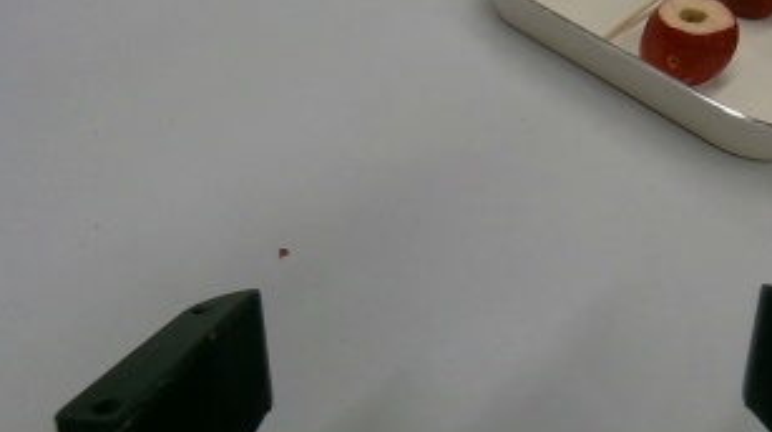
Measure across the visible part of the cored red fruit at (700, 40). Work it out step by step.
True span ≈ 3.0 cm
Edges: (650, 16), (731, 56)
Apparent span = √((731 − 650)² + (56 − 16)²) = 90 px
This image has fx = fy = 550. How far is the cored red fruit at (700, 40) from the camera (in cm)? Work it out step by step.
Distance from the camera = focal length × true span ÷ apparent span = 550 × 3.0 ÷ 90 = 18.3 cm
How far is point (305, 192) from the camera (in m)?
0.17
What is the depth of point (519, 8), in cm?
19.8
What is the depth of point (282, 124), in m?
0.18
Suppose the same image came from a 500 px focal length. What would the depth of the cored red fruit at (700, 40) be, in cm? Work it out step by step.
Distance from the camera = focal length × true span ÷ apparent span = 500 × 3.0 ÷ 90 = 16.7 cm
